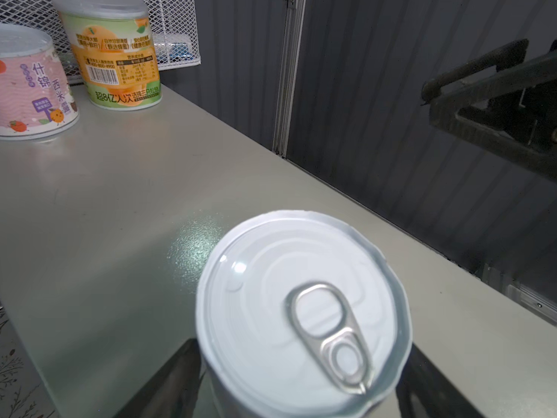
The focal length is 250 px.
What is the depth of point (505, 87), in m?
0.136
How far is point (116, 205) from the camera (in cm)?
18.3
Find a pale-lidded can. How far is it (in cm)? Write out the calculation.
Position in the image: (304, 318)
Edges: (197, 334), (407, 304)
Span in pixels = sqrt((407 - 197)^2 + (334 - 304)^2) = 212 px
Physical span: about 7.2 cm
Distance = focal length * physical span / span in pixels = 250 * 7.2 / 212 = 8.5 cm
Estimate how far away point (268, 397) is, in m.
0.067
